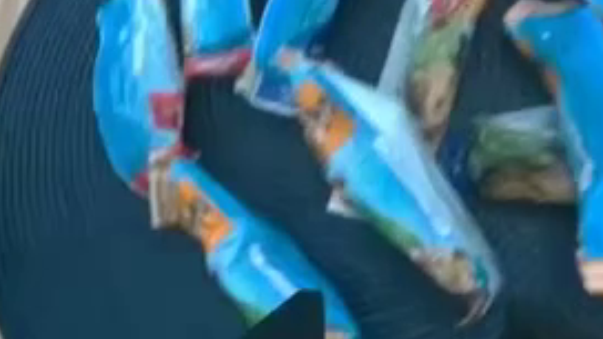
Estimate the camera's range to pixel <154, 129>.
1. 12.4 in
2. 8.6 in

1. 12.4 in

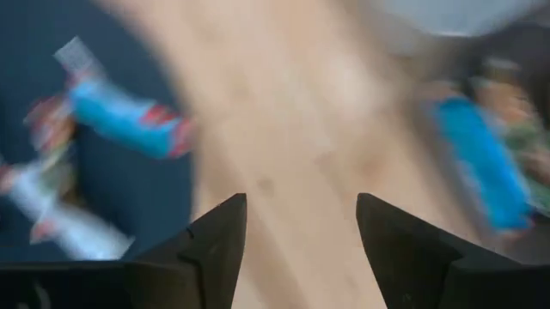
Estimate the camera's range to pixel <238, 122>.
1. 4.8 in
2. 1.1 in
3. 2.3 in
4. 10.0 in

4. 10.0 in

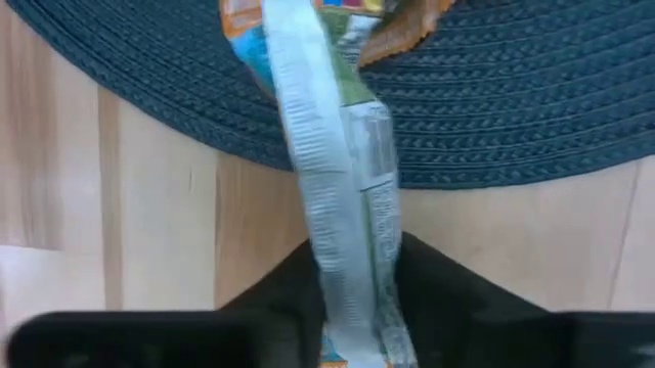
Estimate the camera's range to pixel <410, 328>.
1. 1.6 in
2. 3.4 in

2. 3.4 in

